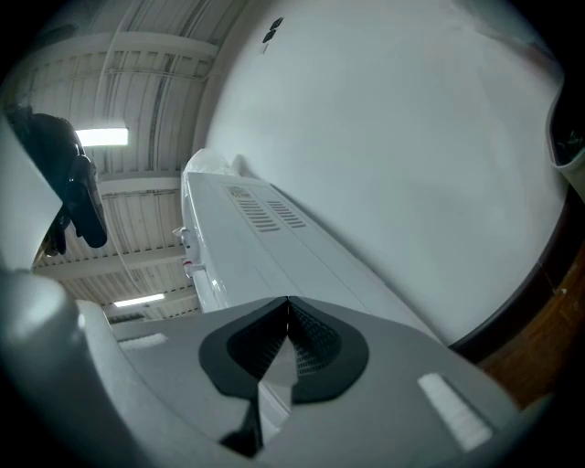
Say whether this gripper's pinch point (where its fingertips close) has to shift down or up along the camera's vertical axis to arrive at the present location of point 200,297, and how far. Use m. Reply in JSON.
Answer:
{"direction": "down", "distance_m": 0.141}

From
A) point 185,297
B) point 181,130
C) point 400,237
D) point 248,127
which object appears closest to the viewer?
point 400,237

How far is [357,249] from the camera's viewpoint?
31.9 cm

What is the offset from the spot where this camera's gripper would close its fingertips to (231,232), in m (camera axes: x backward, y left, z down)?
(-0.085, 0.079, -0.051)

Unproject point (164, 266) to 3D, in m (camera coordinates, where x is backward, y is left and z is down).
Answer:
(-2.277, 2.639, 0.739)

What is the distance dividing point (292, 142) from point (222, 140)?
0.77m

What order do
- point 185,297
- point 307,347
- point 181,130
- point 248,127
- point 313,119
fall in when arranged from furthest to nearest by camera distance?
point 185,297 → point 181,130 → point 248,127 → point 313,119 → point 307,347

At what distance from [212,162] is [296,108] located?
423mm

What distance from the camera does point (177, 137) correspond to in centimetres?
135.4

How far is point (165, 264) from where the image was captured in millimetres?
2273

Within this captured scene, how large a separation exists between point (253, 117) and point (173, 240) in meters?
2.80

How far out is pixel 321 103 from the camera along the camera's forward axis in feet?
1.04

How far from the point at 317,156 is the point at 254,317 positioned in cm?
40.3

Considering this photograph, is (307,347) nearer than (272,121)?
Yes

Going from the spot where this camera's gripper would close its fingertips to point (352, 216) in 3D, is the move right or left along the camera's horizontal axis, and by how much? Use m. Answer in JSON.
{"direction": "right", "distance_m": 0.156}

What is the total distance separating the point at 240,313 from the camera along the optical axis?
76 millimetres

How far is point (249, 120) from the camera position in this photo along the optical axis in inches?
23.06

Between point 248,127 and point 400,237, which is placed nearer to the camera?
point 400,237

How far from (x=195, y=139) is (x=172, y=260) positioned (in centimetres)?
220.5

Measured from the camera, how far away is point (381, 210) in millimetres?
271

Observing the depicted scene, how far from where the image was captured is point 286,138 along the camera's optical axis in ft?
1.42

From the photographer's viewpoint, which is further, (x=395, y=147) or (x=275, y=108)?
(x=275, y=108)

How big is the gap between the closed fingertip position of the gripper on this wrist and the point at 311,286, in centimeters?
7.3

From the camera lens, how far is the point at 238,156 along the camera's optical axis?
696mm

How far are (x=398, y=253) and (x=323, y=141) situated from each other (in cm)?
34.2

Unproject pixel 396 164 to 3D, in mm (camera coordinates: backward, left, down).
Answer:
(-233, -219, -138)

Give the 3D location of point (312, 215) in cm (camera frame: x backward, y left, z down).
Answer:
(-40.3, -6.2, -4.7)
